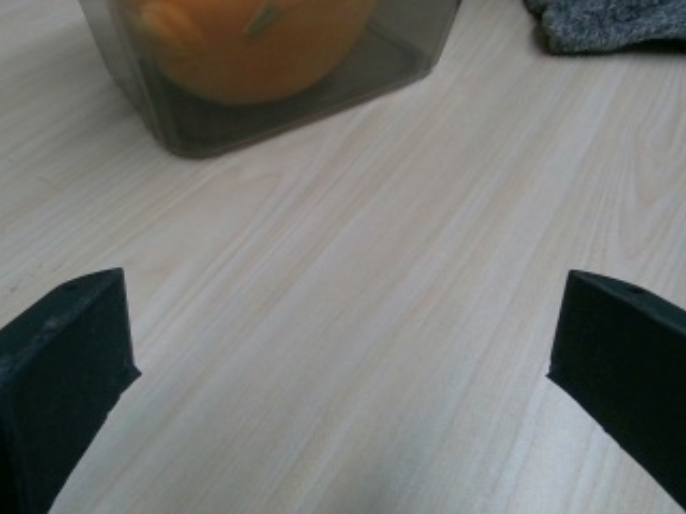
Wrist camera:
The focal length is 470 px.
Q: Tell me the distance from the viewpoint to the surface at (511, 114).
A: From the lens, the surface at (511, 114) is about 29.5 centimetres away.
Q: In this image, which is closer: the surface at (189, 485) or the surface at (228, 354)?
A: Between the surface at (189, 485) and the surface at (228, 354), the one that comes first in depth is the surface at (189, 485).
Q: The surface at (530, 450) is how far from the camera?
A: The surface at (530, 450) sits 17.1 centimetres from the camera.
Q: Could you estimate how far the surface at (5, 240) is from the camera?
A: As far as I can tell, the surface at (5, 240) is 20.5 centimetres from the camera.
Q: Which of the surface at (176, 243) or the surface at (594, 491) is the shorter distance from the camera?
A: Out of the surface at (176, 243) and the surface at (594, 491), closest to the camera is the surface at (594, 491).
